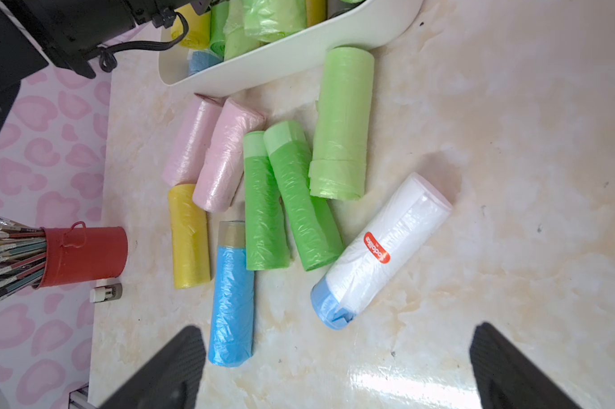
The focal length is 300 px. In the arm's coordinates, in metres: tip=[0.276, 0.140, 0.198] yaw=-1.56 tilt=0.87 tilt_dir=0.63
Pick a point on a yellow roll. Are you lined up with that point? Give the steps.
Yellow roll: pixel (187, 215)
Where the gripper would land, going straight down: (464, 281)
Error right in the picture ≈ -0.343 m
Error up in the picture ≈ 0.059 m
Picture right, in the arm's axes = (cos(yaw), sin(yaw)) = (cos(-1.56), sin(-1.56)) = (0.011, -1.000)
Picture up, in the arm's axes = (-sin(yaw), cos(yaw)) = (1.000, 0.011)
Move = error right × picture right + error up × picture up = -0.343 × (0.011, -1.000) + 0.059 × (1.000, 0.011) = (0.055, 0.344) m
Target = tip + move = (0.276, 0.140) + (0.055, 0.344) = (0.331, 0.484) m
Length of the move = √(0.055² + 0.344²) = 0.348 m
Lined up (within 0.02 m)? 0.348 ≥ 0.02, so no
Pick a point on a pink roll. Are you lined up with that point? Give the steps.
Pink roll: pixel (220, 178)
Where the gripper would land, going straight down: (464, 281)
Error right in the picture ≈ -0.271 m
Error up in the picture ≈ 0.100 m
Picture right, in the arm's axes = (cos(yaw), sin(yaw)) = (cos(-1.56), sin(-1.56)) = (0.011, -1.000)
Picture up, in the arm's axes = (-sin(yaw), cos(yaw)) = (1.000, 0.011)
Move = error right × picture right + error up × picture up = -0.271 × (0.011, -1.000) + 0.100 × (1.000, 0.011) = (0.097, 0.272) m
Target = tip + move = (0.276, 0.140) + (0.097, 0.272) = (0.373, 0.412) m
Length of the move = √(0.097² + 0.272²) = 0.289 m
Lined up (within 0.02 m)? 0.289 ≥ 0.02, so no
